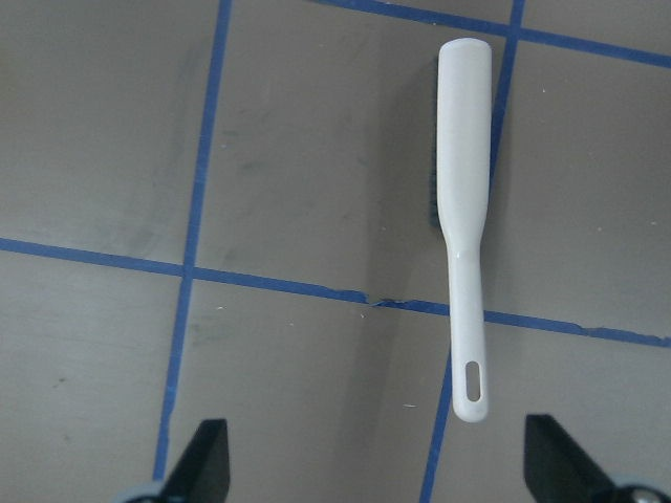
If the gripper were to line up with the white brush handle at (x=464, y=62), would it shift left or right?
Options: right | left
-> right
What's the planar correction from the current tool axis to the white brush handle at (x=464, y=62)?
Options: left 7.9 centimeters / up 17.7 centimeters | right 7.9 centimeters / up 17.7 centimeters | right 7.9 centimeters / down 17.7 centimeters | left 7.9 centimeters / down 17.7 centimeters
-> right 7.9 centimeters / up 17.7 centimeters
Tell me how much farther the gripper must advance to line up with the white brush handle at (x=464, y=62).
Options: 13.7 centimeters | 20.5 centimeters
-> 20.5 centimeters
